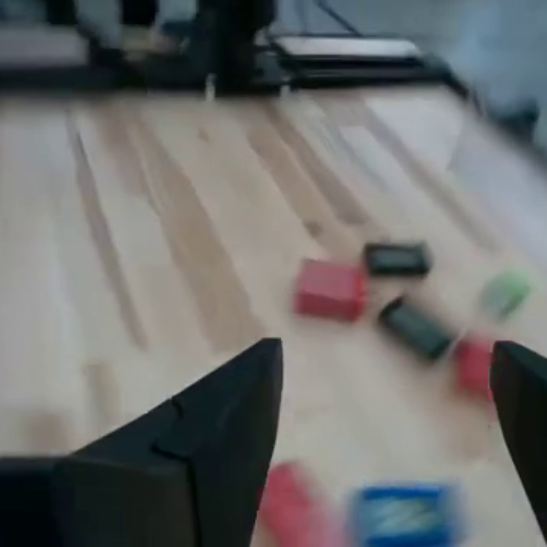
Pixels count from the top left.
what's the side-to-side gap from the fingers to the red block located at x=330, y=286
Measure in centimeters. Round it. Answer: The horizontal offset in the image from the tool tip to the red block located at x=330, y=286 is 2 centimeters to the left.
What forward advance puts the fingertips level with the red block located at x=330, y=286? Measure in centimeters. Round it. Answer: The forward offset of the red block located at x=330, y=286 from the gripper's fingertips along the gripper's pointing direction is 29 centimeters.
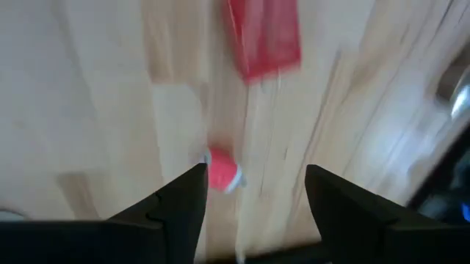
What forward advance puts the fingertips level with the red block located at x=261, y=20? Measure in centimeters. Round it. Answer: The forward offset of the red block located at x=261, y=20 from the gripper's fingertips along the gripper's pointing direction is 7 centimeters.
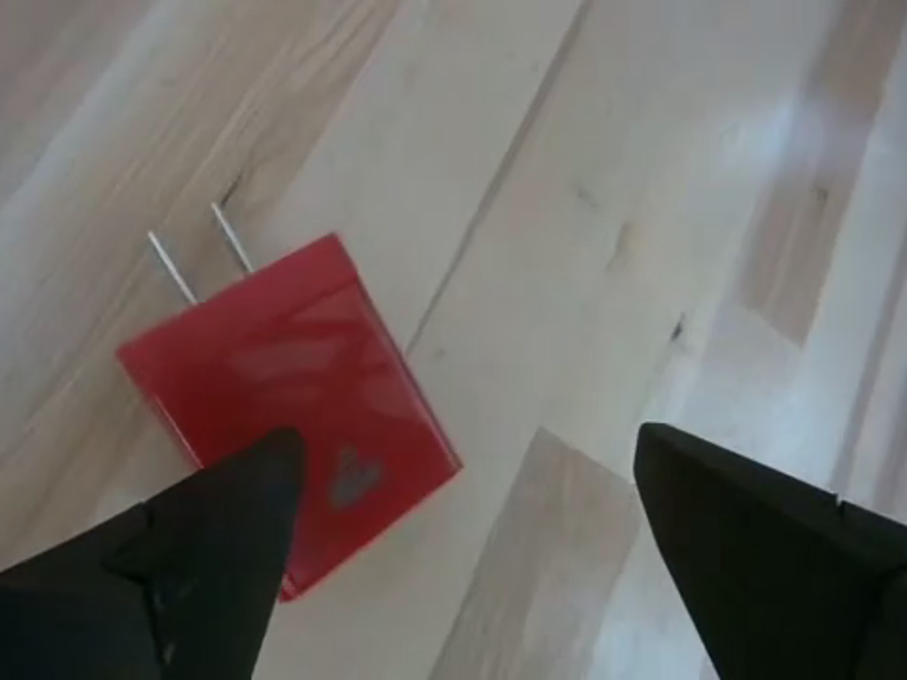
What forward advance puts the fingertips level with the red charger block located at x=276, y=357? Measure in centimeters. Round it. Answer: The forward offset of the red charger block located at x=276, y=357 from the gripper's fingertips along the gripper's pointing direction is 1 centimeter.
